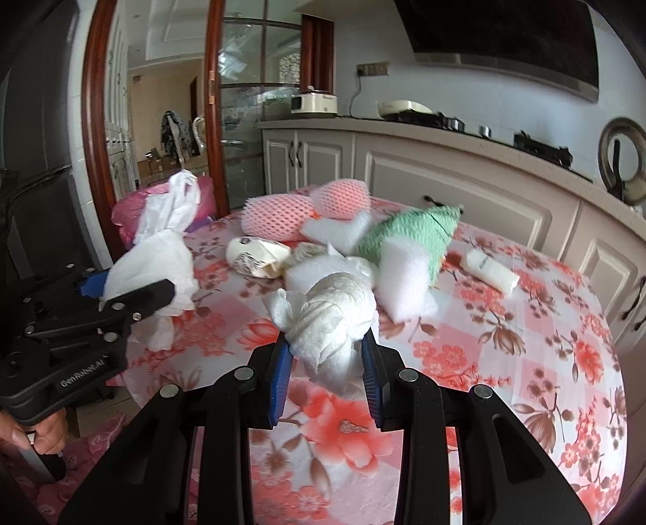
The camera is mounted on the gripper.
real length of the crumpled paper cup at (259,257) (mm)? around 81mm
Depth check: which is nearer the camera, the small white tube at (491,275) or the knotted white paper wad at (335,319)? the knotted white paper wad
